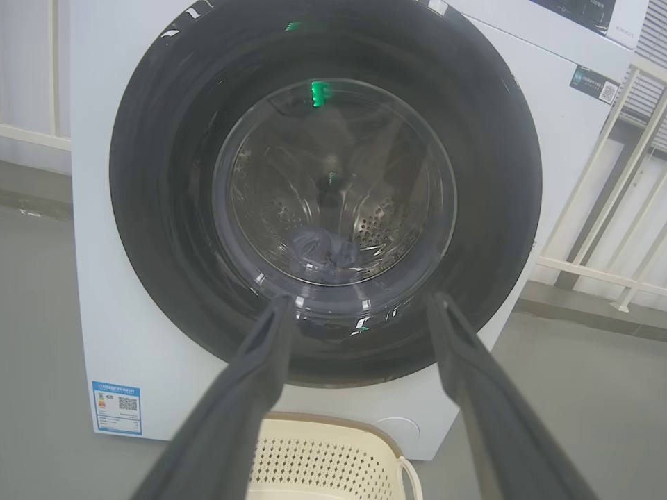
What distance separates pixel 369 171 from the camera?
1.386 feet

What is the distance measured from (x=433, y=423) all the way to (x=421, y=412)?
0.041 m

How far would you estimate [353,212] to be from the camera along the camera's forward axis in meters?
0.449

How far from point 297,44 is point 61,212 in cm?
121.1

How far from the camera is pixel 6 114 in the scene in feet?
3.820

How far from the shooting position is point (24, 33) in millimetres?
1076

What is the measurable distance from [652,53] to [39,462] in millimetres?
2090

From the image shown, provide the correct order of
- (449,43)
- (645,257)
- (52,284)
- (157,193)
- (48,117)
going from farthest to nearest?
(645,257) > (48,117) > (52,284) > (157,193) > (449,43)

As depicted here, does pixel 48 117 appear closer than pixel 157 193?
No

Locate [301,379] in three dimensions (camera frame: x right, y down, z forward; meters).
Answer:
(-0.043, 0.180, 0.467)

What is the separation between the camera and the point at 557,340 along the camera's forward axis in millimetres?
1232

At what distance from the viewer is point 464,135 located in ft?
1.191

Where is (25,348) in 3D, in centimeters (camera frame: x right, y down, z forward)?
(-60.8, 19.6, 70.4)

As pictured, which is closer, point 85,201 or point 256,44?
point 256,44

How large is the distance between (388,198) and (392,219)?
0.095ft

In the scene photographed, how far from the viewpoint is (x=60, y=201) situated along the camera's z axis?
117.0cm

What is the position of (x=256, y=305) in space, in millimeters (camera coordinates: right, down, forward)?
(-98, 73, 452)

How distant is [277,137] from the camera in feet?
1.332

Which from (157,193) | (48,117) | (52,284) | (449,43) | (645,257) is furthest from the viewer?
(645,257)

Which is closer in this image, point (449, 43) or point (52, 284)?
point (449, 43)

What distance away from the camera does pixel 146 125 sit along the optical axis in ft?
1.159

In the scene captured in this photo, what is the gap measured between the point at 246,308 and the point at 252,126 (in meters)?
0.221

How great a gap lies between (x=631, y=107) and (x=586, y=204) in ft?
1.406
